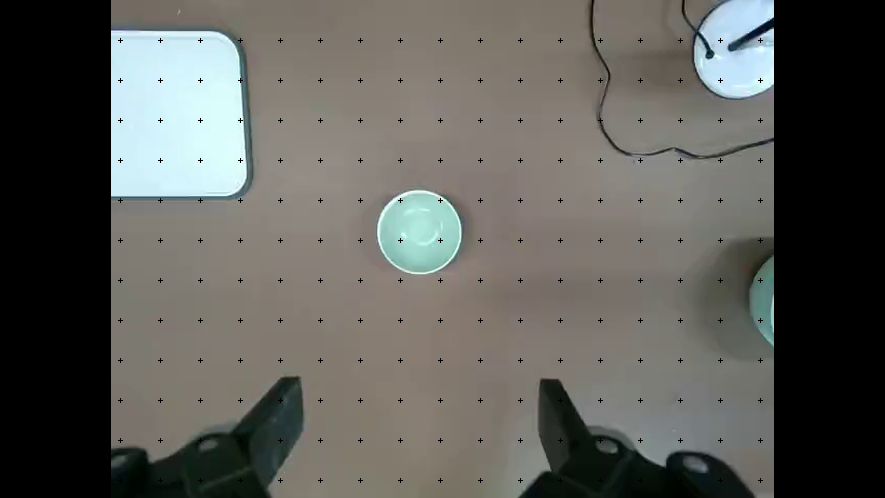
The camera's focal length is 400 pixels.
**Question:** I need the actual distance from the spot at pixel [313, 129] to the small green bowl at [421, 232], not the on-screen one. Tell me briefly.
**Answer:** My estimate is 22.8cm.

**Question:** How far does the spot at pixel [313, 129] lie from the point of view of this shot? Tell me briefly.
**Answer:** I'd estimate 61.1cm.

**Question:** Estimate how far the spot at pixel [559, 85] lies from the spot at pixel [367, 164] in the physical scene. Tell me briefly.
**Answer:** Just about 31.2cm.

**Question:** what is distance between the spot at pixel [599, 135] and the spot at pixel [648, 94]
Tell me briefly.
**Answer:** My estimate is 9.2cm.

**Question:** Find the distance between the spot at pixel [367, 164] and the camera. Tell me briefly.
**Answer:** Looks like 61.8cm.

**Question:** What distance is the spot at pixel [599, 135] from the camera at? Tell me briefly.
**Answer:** I'd estimate 60.7cm.

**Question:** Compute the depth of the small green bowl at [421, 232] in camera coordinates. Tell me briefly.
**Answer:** About 62.1cm from the camera.

